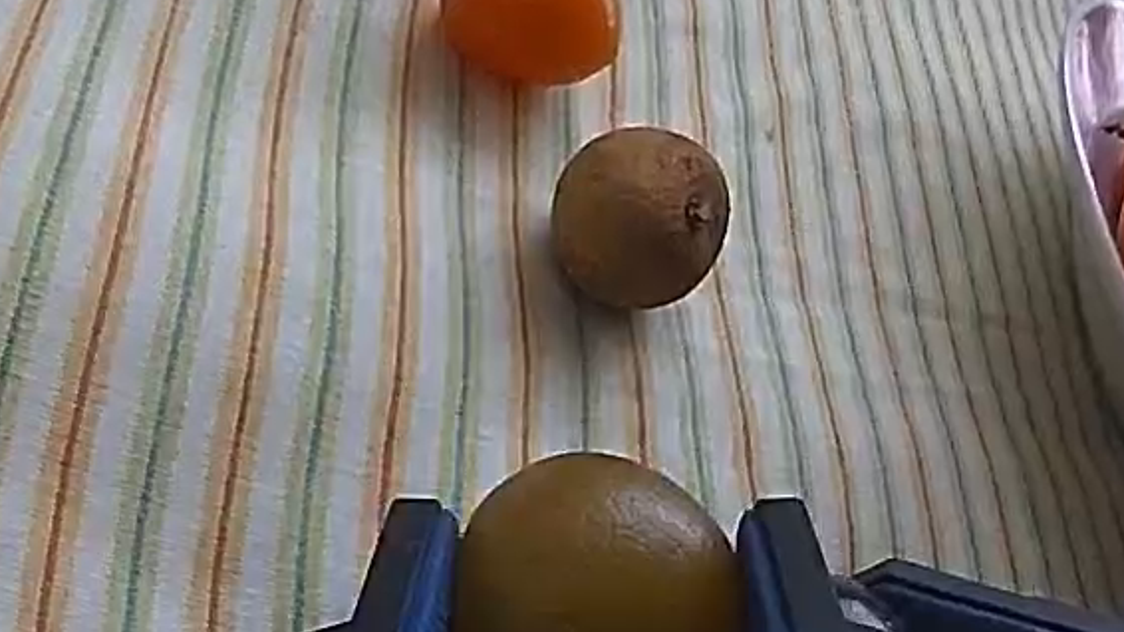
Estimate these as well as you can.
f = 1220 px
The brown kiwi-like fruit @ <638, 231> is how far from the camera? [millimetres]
Approx. 162 millimetres

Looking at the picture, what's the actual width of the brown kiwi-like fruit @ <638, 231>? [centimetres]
Approx. 2.4 centimetres

